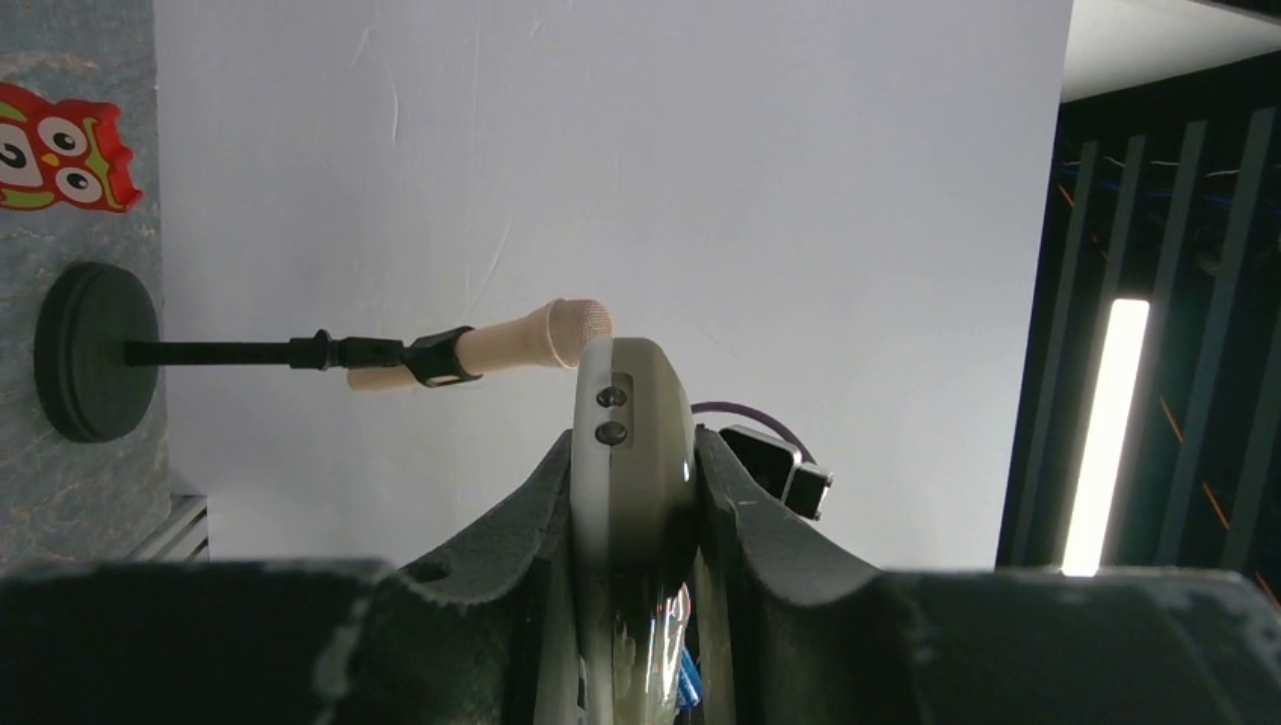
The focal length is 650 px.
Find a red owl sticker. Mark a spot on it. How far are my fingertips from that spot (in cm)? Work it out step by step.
Where the fingertips would meet: at (640, 448), depth ~ 14.9 cm
Red owl sticker: at (64, 154), depth ~ 29.9 cm
Ahead = object depth - fingertip depth = 29.9 - 14.9 = 15.0 cm
Right of the fingertips ~ -27.0 cm
Down from the fingertips ~ -11.6 cm
Straight-line distance = sqrt(ahead**2 + right**2 + down**2) = sqrt(15.0**2 + (-27.0)**2 + (-11.6)**2) = 33.0 cm
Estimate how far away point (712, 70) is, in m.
0.667
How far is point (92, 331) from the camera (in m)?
0.389
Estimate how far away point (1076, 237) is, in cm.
199.4
